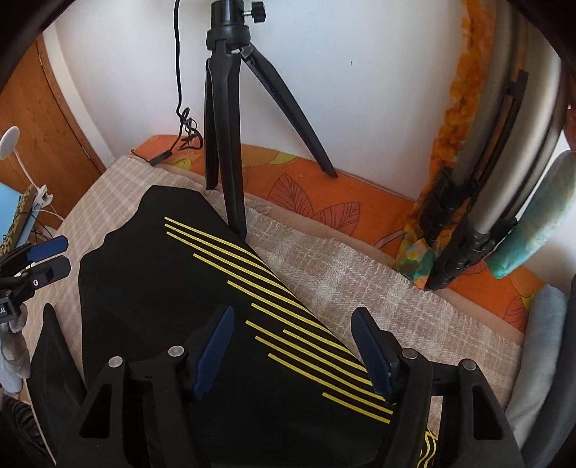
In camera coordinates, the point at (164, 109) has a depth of 33 cm.
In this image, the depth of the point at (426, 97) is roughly 11 cm.
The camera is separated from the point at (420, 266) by 14 cm.
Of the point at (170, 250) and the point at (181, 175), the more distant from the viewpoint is the point at (181, 175).
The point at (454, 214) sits 13 cm from the camera.
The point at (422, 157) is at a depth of 16 cm.
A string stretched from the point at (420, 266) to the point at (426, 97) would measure 13 cm.
